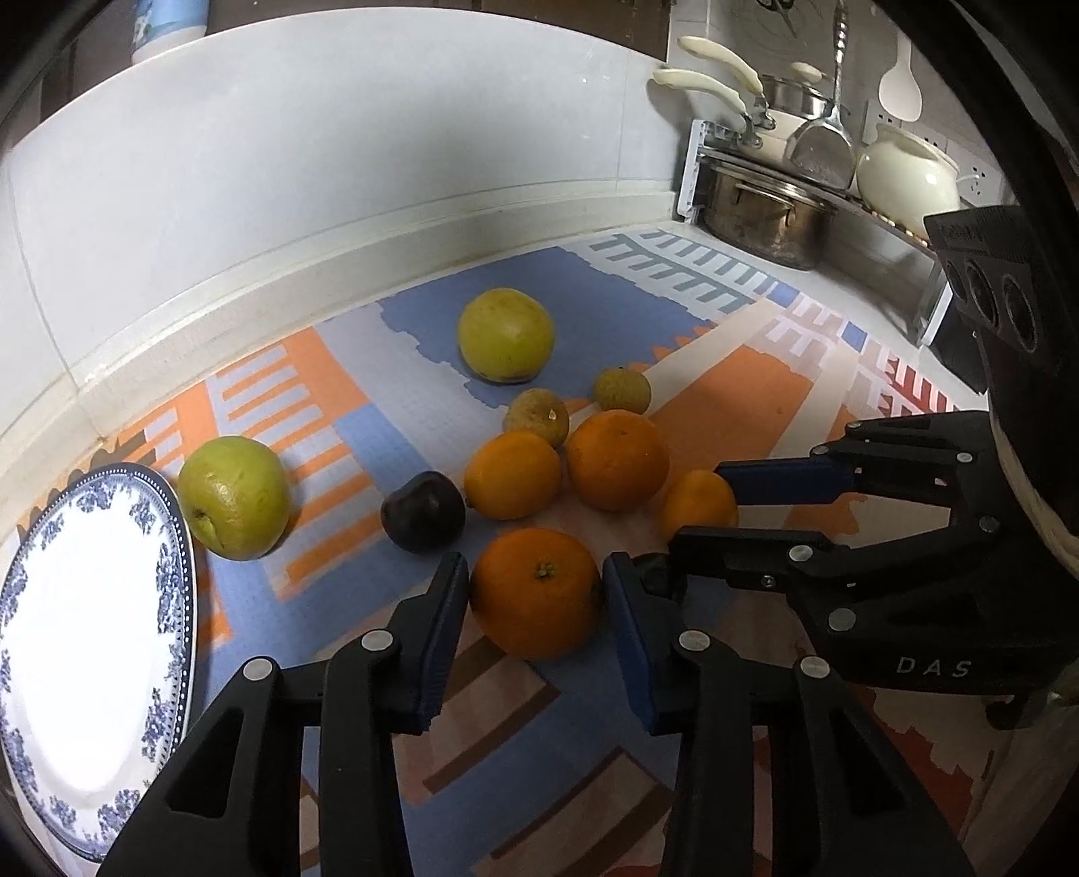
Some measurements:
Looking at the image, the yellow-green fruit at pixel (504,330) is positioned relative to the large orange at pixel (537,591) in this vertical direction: up.
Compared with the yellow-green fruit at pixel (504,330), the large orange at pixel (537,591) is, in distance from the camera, closer.
